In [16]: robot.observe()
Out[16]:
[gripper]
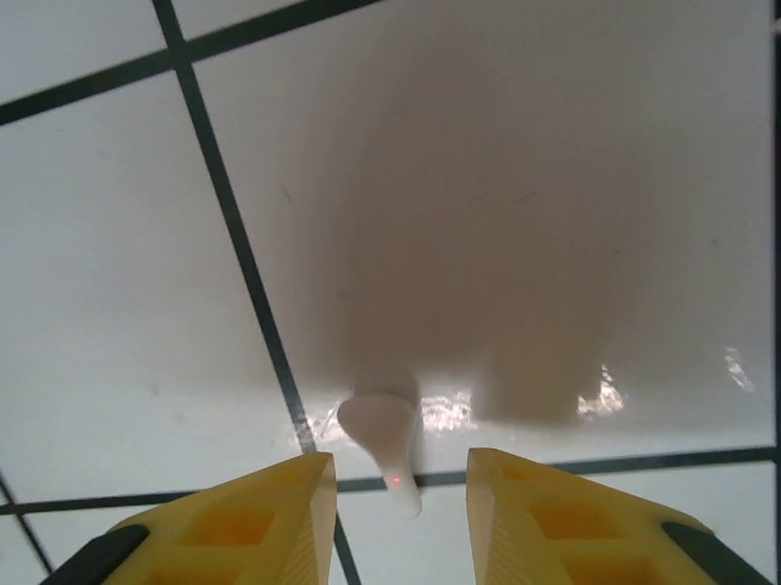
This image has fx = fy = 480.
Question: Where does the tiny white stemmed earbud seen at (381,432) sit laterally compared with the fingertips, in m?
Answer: left 0.004

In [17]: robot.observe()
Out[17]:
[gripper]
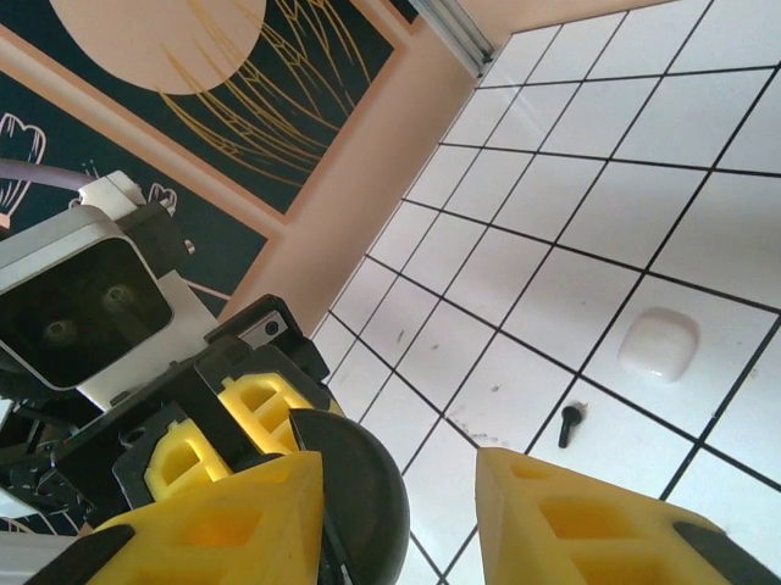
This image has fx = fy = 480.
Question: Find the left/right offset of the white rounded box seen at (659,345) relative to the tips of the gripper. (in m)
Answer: right 0.196

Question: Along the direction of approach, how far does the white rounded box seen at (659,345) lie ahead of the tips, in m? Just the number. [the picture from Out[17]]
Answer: 0.234

